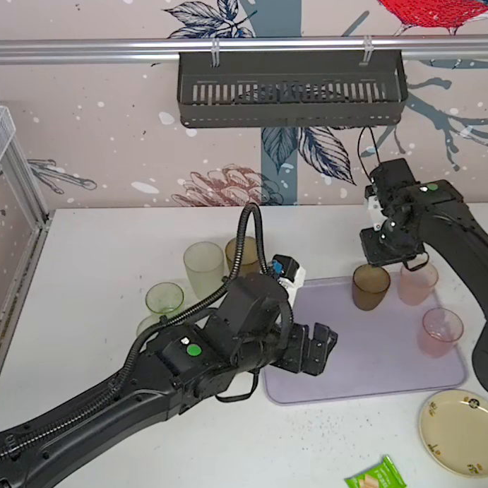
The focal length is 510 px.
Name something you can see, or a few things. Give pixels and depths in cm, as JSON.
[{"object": "pink smooth glass", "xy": [435, 340], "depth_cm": 92.2}, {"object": "cream patterned plate", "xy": [460, 430], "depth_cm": 87.3}, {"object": "lilac plastic tray", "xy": [381, 355], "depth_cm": 99.6}, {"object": "pale green tall glass", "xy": [210, 269], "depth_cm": 98.0}]
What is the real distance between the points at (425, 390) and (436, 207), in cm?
38.6
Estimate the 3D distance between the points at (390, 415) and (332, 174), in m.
0.564
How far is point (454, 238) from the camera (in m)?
0.677
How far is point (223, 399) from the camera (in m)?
0.638
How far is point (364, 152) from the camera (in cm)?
115.4
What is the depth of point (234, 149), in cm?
114.2
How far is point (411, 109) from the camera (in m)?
1.077
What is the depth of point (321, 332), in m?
0.672
